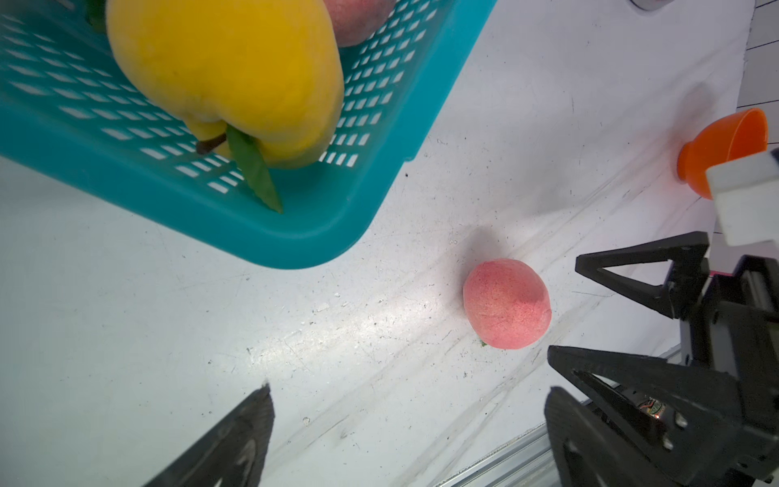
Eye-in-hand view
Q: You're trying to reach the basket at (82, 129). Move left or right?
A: Left, as far as I can tell.
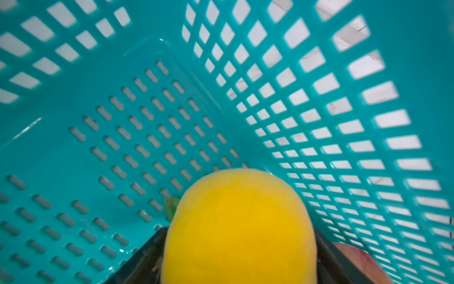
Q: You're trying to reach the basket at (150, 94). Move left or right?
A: Left, as far as I can tell.
